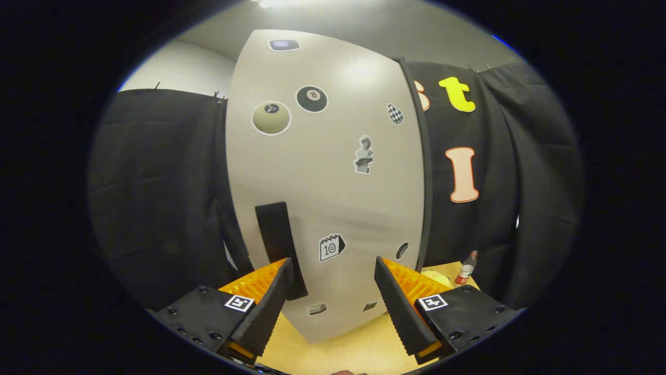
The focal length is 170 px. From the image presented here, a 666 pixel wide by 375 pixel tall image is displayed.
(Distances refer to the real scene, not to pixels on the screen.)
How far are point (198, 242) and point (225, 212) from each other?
0.275 m

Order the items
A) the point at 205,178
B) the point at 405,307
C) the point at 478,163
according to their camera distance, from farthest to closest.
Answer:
the point at 205,178
the point at 478,163
the point at 405,307

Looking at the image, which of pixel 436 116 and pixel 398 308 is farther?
pixel 436 116

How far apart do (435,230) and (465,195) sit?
0.853 ft

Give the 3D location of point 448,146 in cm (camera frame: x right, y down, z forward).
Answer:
(53.6, -26.9, 67.3)

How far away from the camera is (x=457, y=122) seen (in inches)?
25.04

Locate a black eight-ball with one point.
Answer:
(311,98)

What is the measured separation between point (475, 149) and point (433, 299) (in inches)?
35.92

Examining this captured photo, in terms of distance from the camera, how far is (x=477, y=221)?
0.657 m

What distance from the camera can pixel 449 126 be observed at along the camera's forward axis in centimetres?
65.4

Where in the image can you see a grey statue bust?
(364, 154)

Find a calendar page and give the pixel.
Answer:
(332, 246)

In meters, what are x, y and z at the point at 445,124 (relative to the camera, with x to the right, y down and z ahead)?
(0.533, -0.397, 0.659)

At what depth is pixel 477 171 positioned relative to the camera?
2.092 feet

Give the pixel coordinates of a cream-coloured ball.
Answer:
(270, 117)

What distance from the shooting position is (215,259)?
739mm

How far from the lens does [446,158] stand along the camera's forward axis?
0.685 meters

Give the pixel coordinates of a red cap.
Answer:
(474, 253)

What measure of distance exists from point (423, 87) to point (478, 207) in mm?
779

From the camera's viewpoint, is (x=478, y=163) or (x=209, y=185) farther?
(x=209, y=185)

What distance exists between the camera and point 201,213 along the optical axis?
0.726 metres

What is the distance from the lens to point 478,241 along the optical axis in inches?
25.78

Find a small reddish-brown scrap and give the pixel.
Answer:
(344,372)
